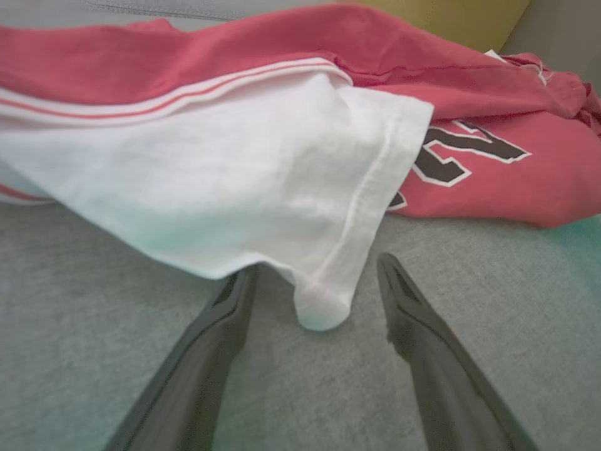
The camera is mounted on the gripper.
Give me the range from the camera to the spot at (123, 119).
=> 10.7 centimeters
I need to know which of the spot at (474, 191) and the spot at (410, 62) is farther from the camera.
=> the spot at (410, 62)
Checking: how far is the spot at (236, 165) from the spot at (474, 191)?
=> 11.6 centimeters
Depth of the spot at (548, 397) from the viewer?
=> 11.0 centimeters
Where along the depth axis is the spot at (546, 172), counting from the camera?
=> 16.1 centimeters
